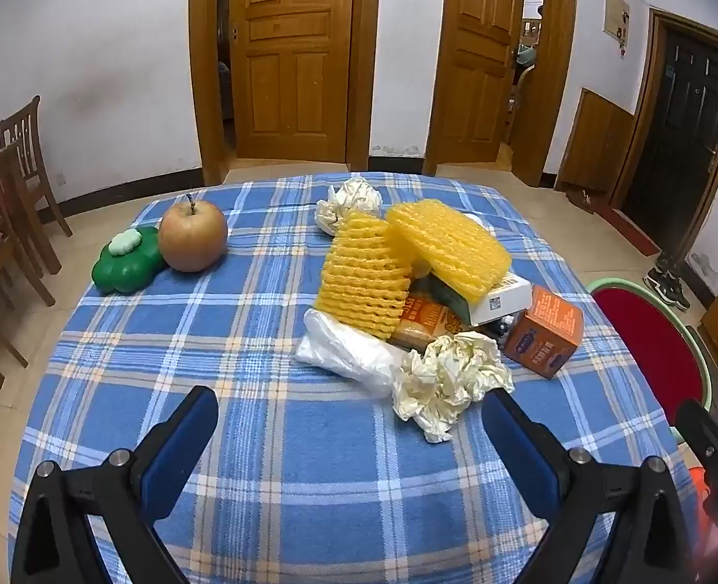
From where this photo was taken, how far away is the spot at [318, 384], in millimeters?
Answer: Roughly 197 millimeters.
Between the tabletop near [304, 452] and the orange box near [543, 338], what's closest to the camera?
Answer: I'd say the tabletop.
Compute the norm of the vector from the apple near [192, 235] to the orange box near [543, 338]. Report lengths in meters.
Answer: Approximately 0.286 meters.
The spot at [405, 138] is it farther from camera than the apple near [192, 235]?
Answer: Yes.
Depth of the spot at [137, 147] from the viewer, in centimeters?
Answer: Roughly 138.7 centimeters from the viewpoint.
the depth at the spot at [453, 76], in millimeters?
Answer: About 1665 millimeters from the camera.
